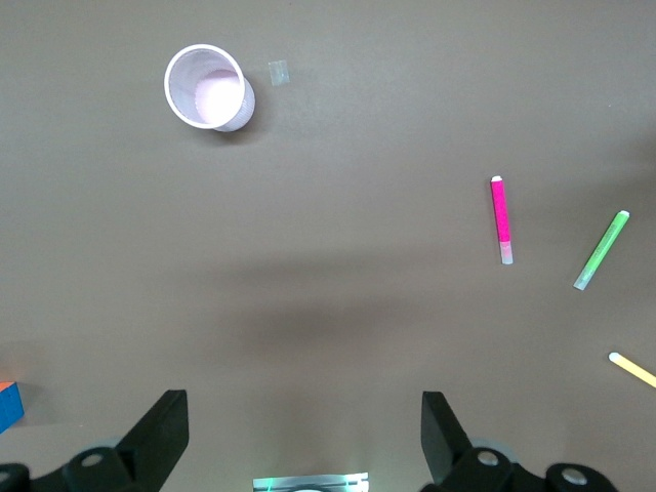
**In this picture, how far from the camera is the surface at (x=338, y=313)? Answer in a sentence.**
The depth of the surface at (x=338, y=313) is 60.8 cm.

**In this picture, how far from the camera is the surface at (x=399, y=49)? Answer in a sentence.**
The depth of the surface at (x=399, y=49) is 52.9 cm.

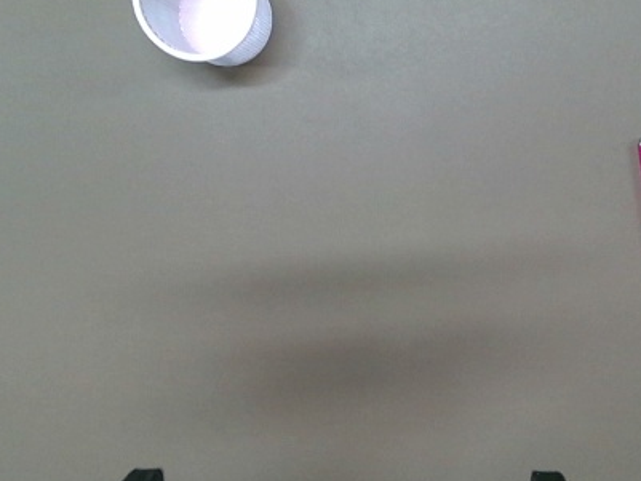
**In this picture, how far from the camera is the surface at (x=11, y=379)? Answer in a sentence.**
The depth of the surface at (x=11, y=379) is 63.7 cm.

**In this picture, how far from the camera is the surface at (x=254, y=122)? Answer in a sentence.**
The depth of the surface at (x=254, y=122) is 56.9 cm.

